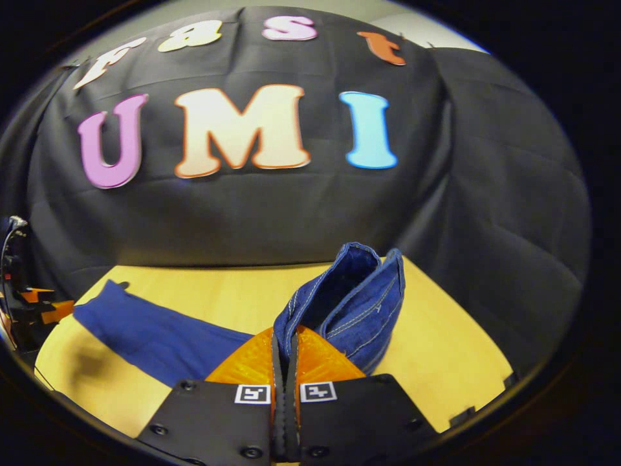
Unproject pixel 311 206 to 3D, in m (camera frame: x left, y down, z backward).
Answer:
(-0.004, -0.085, -0.585)

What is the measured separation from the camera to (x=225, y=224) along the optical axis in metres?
0.552

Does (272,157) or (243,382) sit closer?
(243,382)

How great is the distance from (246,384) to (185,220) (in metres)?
0.580

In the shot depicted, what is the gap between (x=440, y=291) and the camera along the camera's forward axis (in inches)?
18.99

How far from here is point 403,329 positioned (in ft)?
1.199

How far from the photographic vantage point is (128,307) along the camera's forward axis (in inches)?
13.75

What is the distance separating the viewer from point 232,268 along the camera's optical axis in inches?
23.87

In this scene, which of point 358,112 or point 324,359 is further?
point 358,112

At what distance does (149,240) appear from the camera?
513 mm

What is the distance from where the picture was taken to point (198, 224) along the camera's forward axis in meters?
0.537

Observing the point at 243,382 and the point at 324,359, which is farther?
the point at 324,359

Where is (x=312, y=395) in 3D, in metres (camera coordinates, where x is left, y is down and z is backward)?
(-0.003, 0.066, -0.054)

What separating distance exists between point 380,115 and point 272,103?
1.067ft

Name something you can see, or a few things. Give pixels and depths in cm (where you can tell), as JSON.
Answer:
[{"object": "waist", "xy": [354, 301]}, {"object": "legs", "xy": [153, 334], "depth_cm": 28.8}, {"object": "table", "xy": [451, 362]}]

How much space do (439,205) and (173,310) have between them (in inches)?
37.60

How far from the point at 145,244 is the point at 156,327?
0.339 meters

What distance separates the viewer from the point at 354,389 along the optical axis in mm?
56
